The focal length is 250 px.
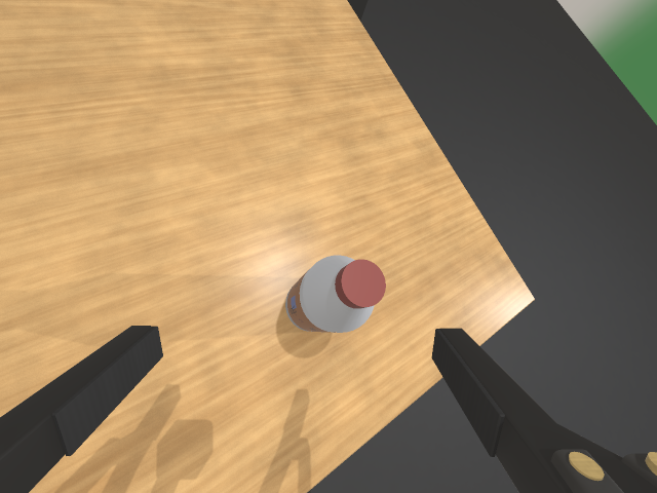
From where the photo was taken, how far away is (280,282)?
11.29 inches

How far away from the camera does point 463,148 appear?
5.528ft

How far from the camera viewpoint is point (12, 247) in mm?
228

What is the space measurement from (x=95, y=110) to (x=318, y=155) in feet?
0.859

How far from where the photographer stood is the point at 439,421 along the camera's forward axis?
1.087m

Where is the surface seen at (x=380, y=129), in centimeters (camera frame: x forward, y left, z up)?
(40.5, -8.4, 18.8)

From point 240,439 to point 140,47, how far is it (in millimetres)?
475

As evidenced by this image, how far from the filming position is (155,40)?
1.102 feet

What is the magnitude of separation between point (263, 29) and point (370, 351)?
503 millimetres

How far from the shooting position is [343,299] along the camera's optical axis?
0.515 feet

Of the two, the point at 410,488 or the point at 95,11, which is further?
the point at 410,488

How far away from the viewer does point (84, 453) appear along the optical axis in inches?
7.94

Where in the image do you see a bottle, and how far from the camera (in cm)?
(325, 298), 17.3 cm

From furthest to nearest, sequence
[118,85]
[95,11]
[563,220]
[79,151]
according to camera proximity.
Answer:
[563,220] > [95,11] > [118,85] > [79,151]

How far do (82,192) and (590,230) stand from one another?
265.6 centimetres

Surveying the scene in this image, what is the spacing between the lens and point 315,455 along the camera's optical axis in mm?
246

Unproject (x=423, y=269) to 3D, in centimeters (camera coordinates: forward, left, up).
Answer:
(34.8, -13.2, -3.2)

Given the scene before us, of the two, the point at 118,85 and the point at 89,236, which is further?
the point at 118,85
